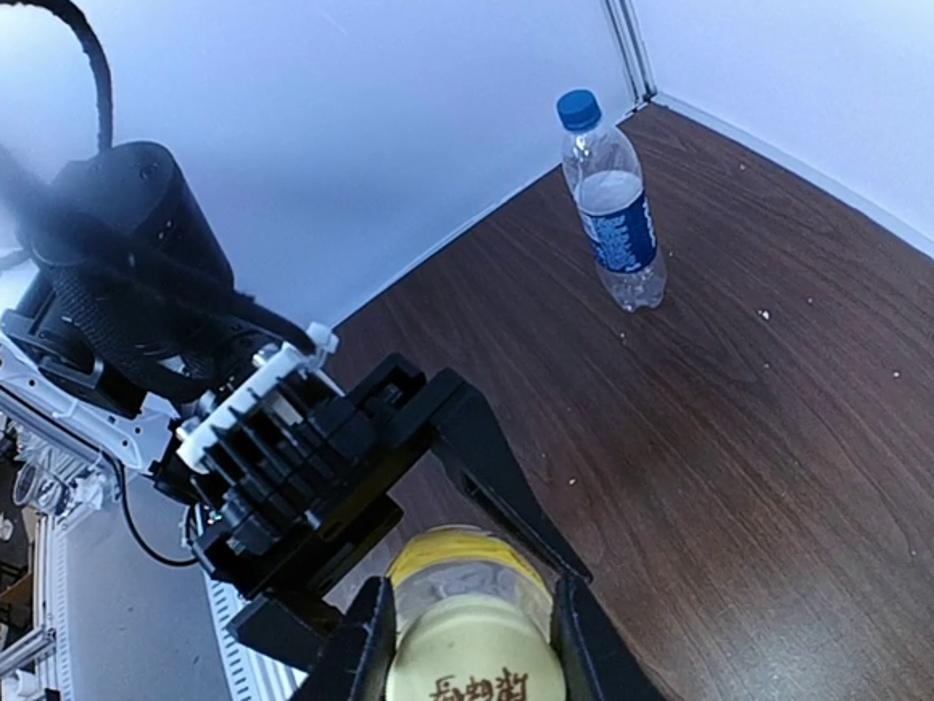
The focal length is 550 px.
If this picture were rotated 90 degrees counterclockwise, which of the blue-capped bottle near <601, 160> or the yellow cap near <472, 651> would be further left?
the blue-capped bottle
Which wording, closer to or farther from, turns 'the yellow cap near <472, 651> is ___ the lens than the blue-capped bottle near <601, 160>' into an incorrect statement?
farther from
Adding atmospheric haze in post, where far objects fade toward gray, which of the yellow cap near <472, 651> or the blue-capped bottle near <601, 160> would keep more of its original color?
the yellow cap
